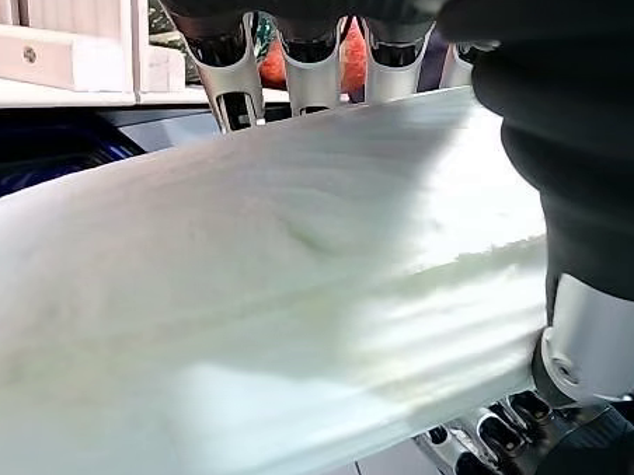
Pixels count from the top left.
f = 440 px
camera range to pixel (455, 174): 107 mm
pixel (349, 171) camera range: 111 mm
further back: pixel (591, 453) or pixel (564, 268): pixel (591, 453)
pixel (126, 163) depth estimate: 129 mm
